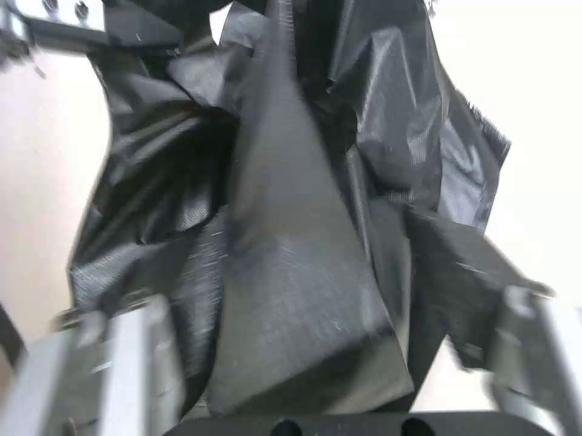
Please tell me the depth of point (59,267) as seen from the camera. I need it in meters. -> 0.580 m.
